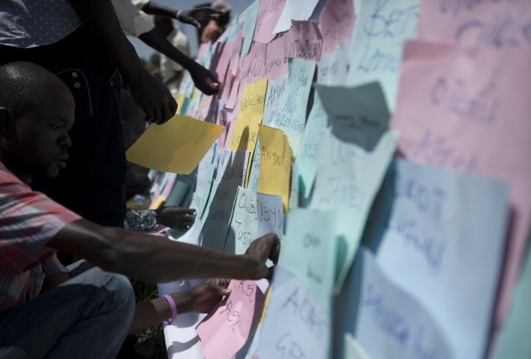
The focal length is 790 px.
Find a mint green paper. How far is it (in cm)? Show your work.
Location: (350, 186)
Edge pixels: (336, 291), (356, 129)
Span in pixels = sqrt((356 - 336)**2 + (291 - 129)**2) = 163 px
True span ~ 18.0 cm
Distance = focal length * true span / span in pixels = 790 * 18.0 / 163 = 87.2 cm
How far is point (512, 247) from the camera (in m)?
0.73
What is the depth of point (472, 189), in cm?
74.4
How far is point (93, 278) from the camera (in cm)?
103.8
